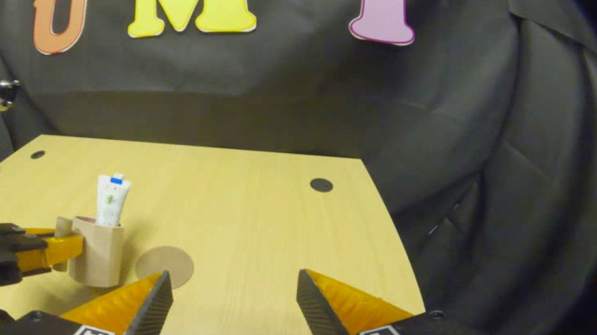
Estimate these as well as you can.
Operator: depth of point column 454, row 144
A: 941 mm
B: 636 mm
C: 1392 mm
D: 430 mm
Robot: B
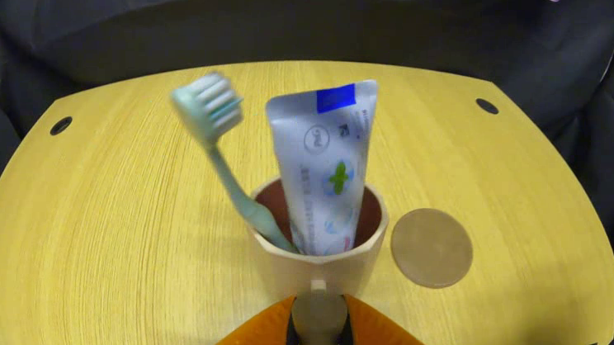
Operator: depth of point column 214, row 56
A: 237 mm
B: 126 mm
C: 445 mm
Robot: C
